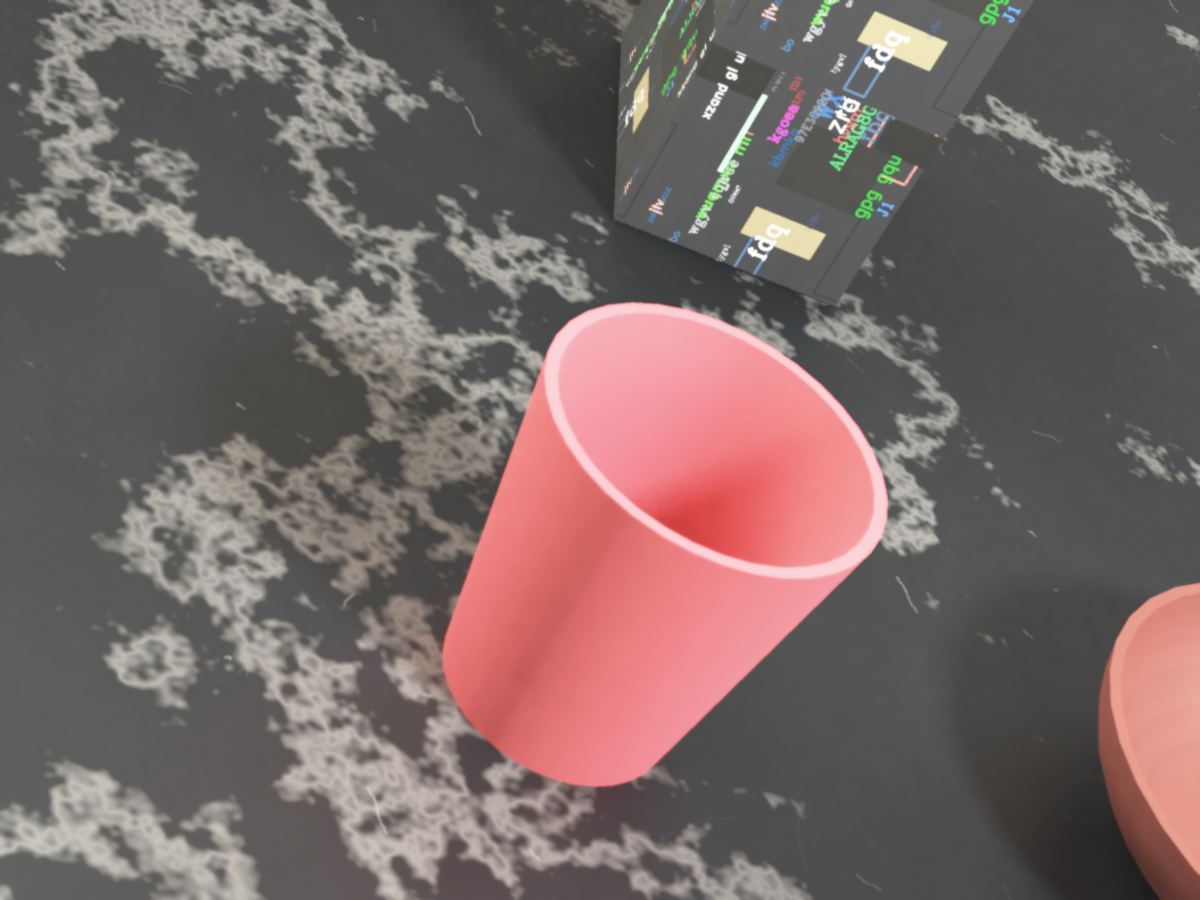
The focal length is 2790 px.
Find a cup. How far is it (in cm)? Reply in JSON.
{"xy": [619, 594], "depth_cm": 56.0}
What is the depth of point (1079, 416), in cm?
80.4
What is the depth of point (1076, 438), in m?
0.795
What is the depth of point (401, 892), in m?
0.562
